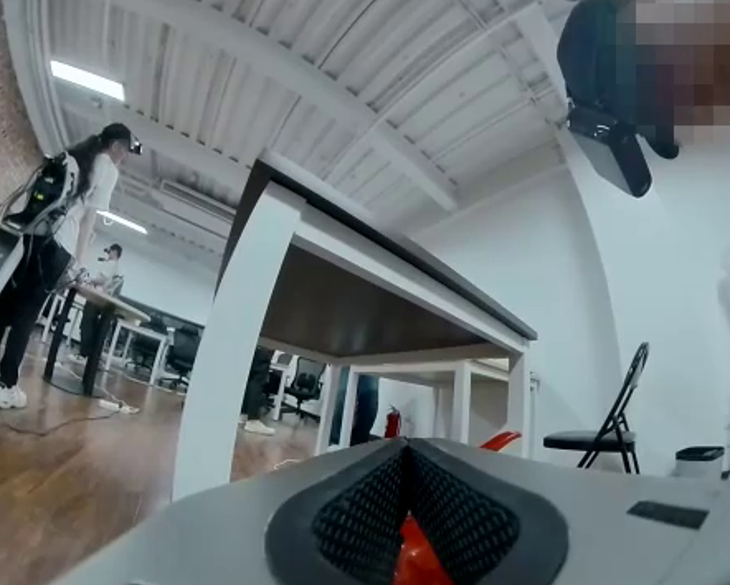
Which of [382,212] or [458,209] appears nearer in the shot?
[458,209]

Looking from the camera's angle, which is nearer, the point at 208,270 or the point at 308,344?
the point at 308,344

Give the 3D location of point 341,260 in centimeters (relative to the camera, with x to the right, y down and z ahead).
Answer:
(-3.3, -4.4, 34.4)

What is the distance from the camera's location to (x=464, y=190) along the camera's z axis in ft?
9.427

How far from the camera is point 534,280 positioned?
182.8 cm

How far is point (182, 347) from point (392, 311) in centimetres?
516.1

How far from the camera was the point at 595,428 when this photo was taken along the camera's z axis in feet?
3.456

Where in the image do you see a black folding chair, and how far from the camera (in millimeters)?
(611, 422), 595 millimeters

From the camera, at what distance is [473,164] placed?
2.630 m

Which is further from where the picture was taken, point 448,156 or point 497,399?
point 448,156

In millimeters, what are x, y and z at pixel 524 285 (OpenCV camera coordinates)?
(1381, -85, 1897)

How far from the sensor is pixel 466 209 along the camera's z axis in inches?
107.56

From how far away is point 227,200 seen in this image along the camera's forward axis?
13.008 ft

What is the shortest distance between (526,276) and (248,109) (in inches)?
134.33

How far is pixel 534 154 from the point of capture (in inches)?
85.94

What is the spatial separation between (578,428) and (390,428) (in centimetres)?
175.6

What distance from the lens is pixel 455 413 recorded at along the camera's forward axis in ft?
3.092

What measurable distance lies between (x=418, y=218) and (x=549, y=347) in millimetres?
2520
